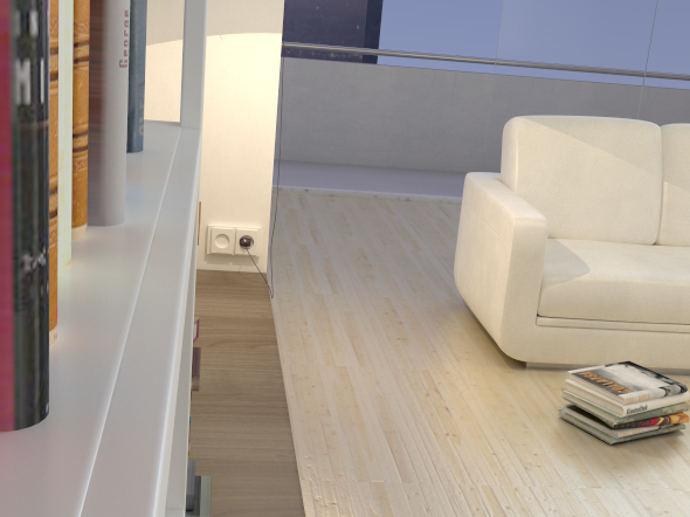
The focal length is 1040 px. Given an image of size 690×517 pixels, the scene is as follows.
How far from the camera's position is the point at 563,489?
2.83 metres

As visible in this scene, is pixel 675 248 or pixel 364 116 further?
pixel 364 116

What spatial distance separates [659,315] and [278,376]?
4.98 ft

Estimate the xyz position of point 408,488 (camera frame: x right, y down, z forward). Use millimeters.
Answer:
(171, 617, 2757)

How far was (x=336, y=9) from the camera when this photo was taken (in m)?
13.1

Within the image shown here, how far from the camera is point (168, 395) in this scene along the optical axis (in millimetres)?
401

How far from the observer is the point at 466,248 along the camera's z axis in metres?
4.26

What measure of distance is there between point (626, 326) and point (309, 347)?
1155 mm

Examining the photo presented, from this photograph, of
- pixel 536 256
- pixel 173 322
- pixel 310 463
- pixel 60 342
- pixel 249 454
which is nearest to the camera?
pixel 60 342

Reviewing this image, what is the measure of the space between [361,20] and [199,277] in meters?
9.97

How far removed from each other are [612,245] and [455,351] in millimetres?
807

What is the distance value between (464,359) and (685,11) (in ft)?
12.8

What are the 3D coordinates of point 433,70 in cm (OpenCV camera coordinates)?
(65, -138, 773)

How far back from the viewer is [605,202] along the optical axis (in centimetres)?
422

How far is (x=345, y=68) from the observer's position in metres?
7.66

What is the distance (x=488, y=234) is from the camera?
12.9ft

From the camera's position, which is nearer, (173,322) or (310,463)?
(173,322)

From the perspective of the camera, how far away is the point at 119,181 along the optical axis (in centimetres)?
66

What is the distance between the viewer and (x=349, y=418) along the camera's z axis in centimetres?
319

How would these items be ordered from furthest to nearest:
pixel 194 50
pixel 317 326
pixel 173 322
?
pixel 317 326 > pixel 194 50 > pixel 173 322

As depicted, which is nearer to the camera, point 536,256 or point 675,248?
point 536,256

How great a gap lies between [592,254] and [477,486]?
1.43 meters

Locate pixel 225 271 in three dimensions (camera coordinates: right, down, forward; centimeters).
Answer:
(-47, 5, 410)
